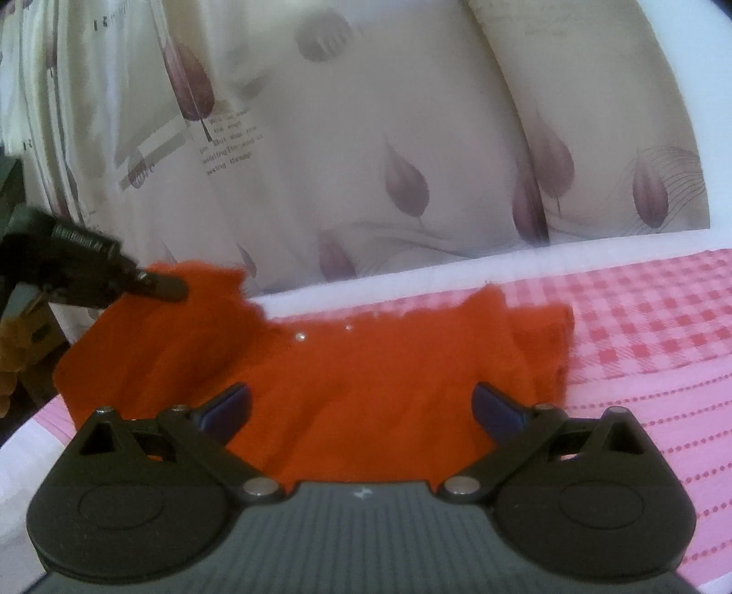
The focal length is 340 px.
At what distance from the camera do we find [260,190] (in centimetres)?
46.1

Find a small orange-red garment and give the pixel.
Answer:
[348, 389]

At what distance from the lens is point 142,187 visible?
538 mm

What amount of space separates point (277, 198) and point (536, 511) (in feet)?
1.58

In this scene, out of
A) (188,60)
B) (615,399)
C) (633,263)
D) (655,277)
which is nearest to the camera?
(615,399)

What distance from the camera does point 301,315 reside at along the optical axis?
422mm

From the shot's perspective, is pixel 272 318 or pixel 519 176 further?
pixel 272 318

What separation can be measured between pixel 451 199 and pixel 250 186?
286 millimetres

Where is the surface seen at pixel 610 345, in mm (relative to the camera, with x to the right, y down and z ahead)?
(165, 26, 186)

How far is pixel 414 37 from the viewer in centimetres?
30.1

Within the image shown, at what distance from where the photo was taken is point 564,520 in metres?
0.04

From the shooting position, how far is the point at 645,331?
179 mm

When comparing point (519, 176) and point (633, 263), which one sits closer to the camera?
point (633, 263)

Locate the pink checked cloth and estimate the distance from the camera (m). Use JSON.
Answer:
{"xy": [641, 366], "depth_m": 0.157}

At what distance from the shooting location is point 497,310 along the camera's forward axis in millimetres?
195

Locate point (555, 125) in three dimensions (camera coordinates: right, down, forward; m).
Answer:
(0.192, -0.184, 0.271)

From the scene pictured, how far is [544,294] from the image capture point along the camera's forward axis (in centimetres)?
27.4

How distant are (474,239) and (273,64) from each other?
14.13 inches

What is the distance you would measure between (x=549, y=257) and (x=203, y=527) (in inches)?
14.98
